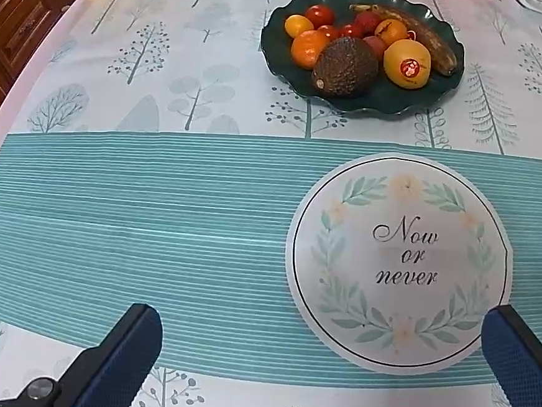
**Tap the dark bumpy avocado on its right side, camera view. Does the dark bumpy avocado end up farther or closer, relative to the browned banana? Return JSON.**
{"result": "farther"}

**If the browned banana is handed over to where the dark bumpy avocado sits, which way does it travel in the image, right or left? Return JSON.**
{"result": "left"}

